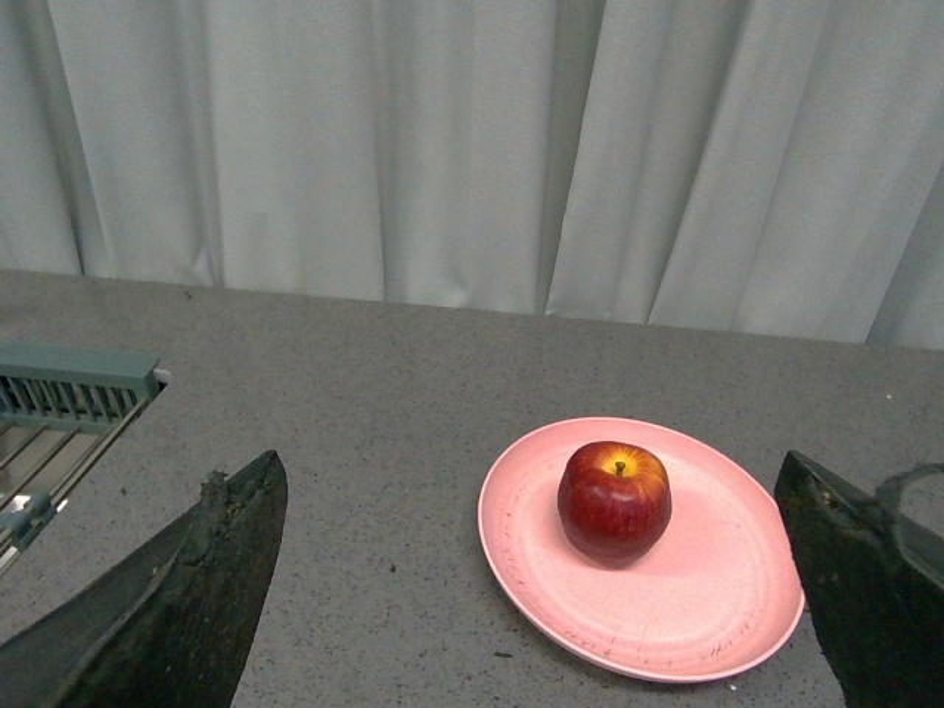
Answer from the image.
Operator: Would shoving the apple rightward bring it closer to the middle of the picture?
Robot: no
Operator: For a grab at the centre of this view, which way would the grab be too far relative to the apple, right or left?
Robot: left
Operator: If this photo were placed immediately to the left of another photo, would the plate at pixel (x=710, y=604) be closer to the join than to this photo's outer edge?
Robot: yes
